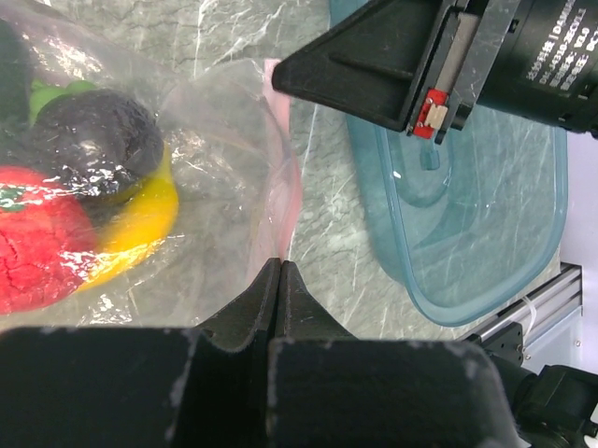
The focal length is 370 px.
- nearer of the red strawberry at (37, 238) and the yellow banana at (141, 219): The red strawberry.
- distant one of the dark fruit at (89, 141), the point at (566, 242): The point at (566, 242).
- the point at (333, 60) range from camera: 0.180 meters.
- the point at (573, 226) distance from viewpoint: 0.596 meters.
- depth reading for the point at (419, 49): 0.162 meters.
